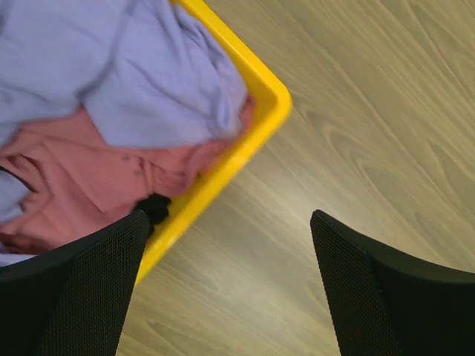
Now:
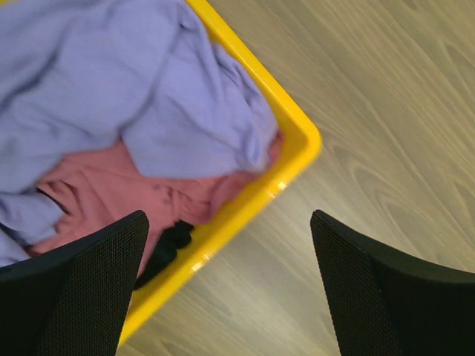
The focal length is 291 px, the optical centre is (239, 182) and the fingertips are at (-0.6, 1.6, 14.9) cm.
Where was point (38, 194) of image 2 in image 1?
[1, 172]
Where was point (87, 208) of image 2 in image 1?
[53, 182]
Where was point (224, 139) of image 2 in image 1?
[192, 104]
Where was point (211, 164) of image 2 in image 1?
[181, 132]
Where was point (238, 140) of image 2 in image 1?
[207, 105]
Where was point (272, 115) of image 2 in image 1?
[239, 77]
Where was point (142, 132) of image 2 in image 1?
[105, 99]
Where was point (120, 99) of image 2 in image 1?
[77, 63]
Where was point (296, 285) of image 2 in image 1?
[280, 253]
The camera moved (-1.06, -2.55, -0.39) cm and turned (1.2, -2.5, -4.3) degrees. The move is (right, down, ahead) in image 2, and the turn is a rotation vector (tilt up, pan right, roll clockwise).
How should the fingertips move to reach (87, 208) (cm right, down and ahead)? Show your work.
In image 1: (53, 182)
Lens distortion: small
With the camera's turn undone = (53, 182) rotated by (-1.2, 2.5, 4.3) degrees = (71, 175)
Disparity in y = 175 - 208 = -33 px
Pixels from centre = 175 - 182 = -7 px
Depth = (focal length * move down - pixels from centre * move ahead) / disparity = (291 * (-2.55) - (-7) * (-0.39)) / (-33) = (-742.05 - 2.73) / (-33) = -744.78 / (-33) = 22.6 cm
Right of the camera = (x - centre x) * depth / focal length = (87 - 239) * 22.6 / 291 = -11.8 cm
Down from the camera = (y - centre y) * depth / focal length = (208 - 182) * 22.6 / 291 = 2.0 cm
From the fingertips = (right, down, depth) - fingertips = (-11.8, 2.0, 22.6) - (-0.6, 1.6, 14.9) = (-11.2, 0.4, 7.7) cm
Between the fingers? no
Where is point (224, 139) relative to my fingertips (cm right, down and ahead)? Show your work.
In image 1: (192, 104)
Lens distortion: small
With the camera's turn undone = (192, 104) rotated by (-1.2, 2.5, 4.3) degrees = (211, 108)
Disparity in y = 108 - 139 = -31 px
Pixels from centre = 108 - 182 = -74 px
Depth = (focal length * move down - pixels from centre * move ahead) / disparity = (291 * (-2.55) - (-74) * (-0.39)) / (-31) = (-742.05 - 28.86) / (-31) = -770.91 / (-31) = 24.9 cm
Right of the camera = (x - centre x) * depth / focal length = (224 - 239) * 24.9 / 291 = -1.3 cm
Down from the camera = (y - centre y) * depth / focal length = (139 - 182) * 24.9 / 291 = -3.7 cm
From the fingertips = (right, down, depth) - fingertips = (-1.3, -3.7, 24.9) - (-0.6, 1.6, 14.9) = (-0.7, -5.3, 10.0) cm
Between the fingers? no
